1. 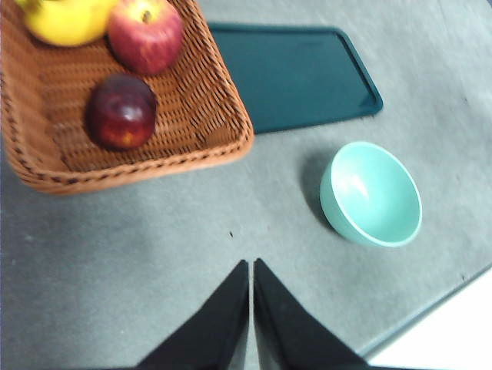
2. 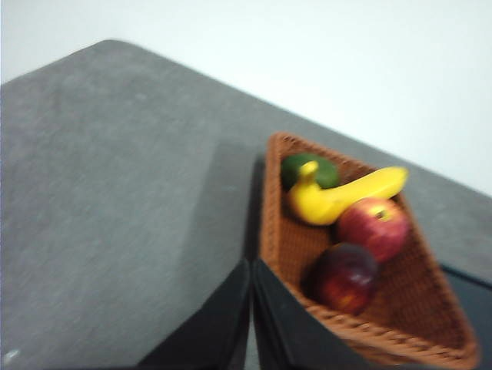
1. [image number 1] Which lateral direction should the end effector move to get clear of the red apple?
right
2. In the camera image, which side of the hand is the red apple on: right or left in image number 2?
right
